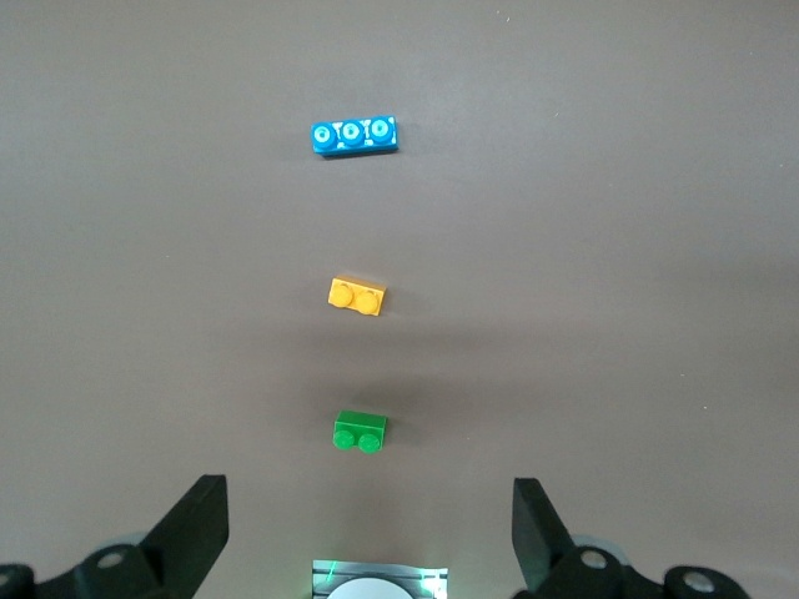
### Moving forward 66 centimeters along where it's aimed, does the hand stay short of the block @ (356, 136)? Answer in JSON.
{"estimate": false}

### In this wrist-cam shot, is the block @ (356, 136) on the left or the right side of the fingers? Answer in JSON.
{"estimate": "left"}

